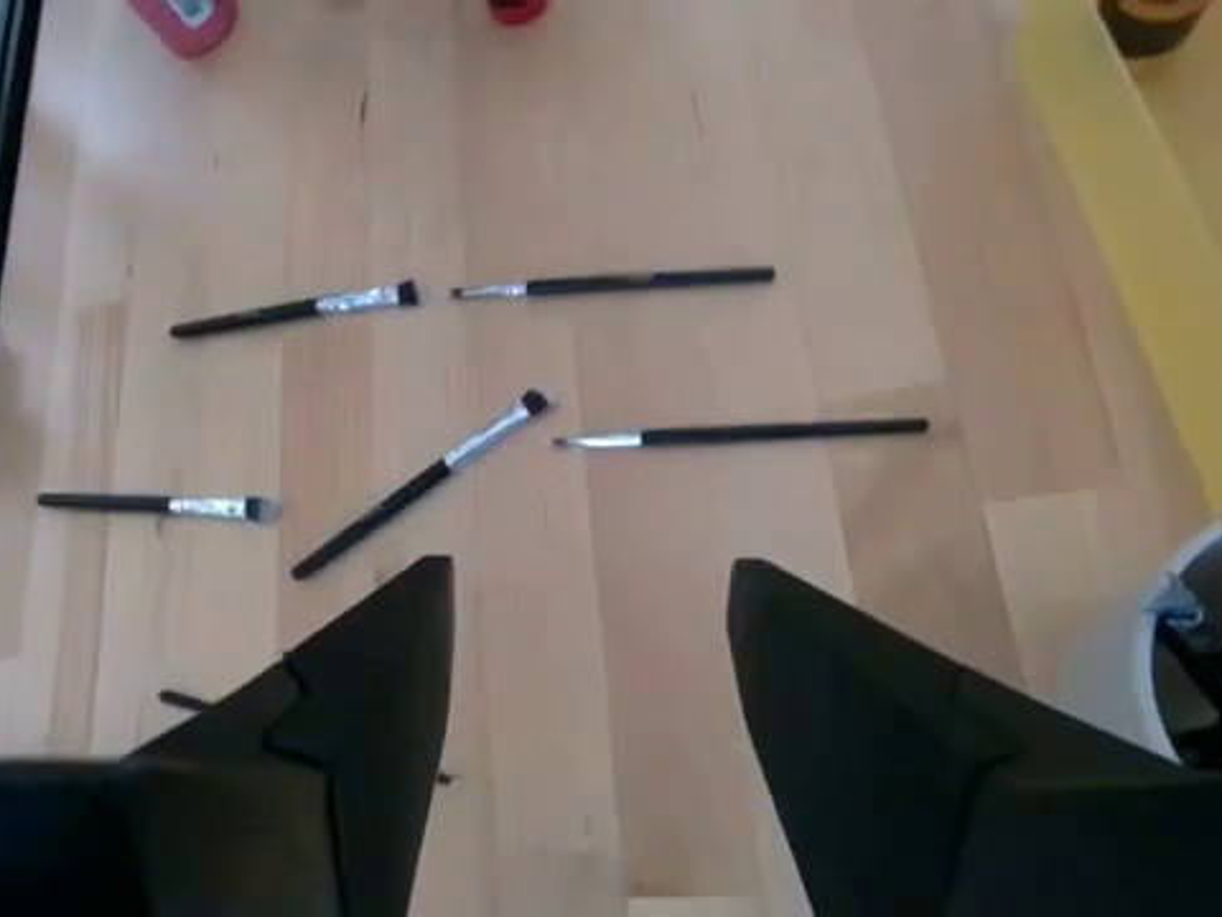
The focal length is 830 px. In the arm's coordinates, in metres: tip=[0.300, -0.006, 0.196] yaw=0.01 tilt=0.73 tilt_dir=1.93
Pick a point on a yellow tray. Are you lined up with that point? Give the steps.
Yellow tray: pixel (1197, 143)
Where the gripper would land if lowered vertically: (722, 679)
Gap right in the image ≈ 0.187 m
Gap up in the image ≈ 0.188 m
Image right, in the arm's axes = (cos(yaw), sin(yaw)) = (cos(0.01), sin(0.01)) = (1.000, 0.010)
Image up, in the arm's axes = (-sin(yaw), cos(yaw)) = (-0.010, 1.000)
Move = gap right * image right + gap up * image up = 0.187 * (1.000, 0.010) + 0.188 * (-0.010, 1.000) = (0.185, 0.190) m
Goal = tip + move = (0.300, -0.006) + (0.185, 0.190) = (0.485, 0.184) m
Distance to move = sqrt(0.185^2 + 0.190^2) = 0.265 m
Lined up (within 0.02 m)? 0.265 >= 0.02, so no
